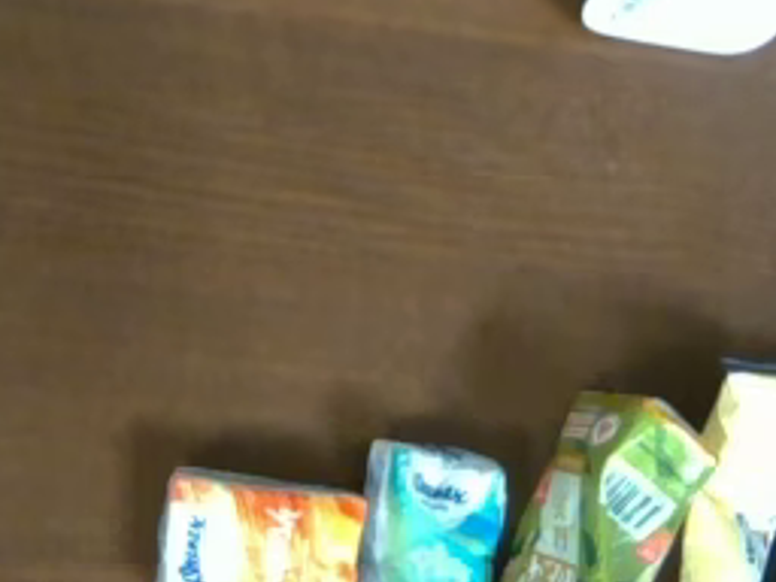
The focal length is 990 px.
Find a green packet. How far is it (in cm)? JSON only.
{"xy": [625, 477], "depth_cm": 35.8}
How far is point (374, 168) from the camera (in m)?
0.44
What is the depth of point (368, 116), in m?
0.44
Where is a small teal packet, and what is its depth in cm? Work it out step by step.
Pixel: (438, 489)
Edges: (365, 542), (491, 558)
Size in the image = √((491 - 365)² + (558 - 542)²) = 127 px
True size ≈ 4.9 cm
Depth = focal length · true size / size in the image = 990 · 4.9 / 127 = 38.2 cm
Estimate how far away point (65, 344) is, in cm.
40.5
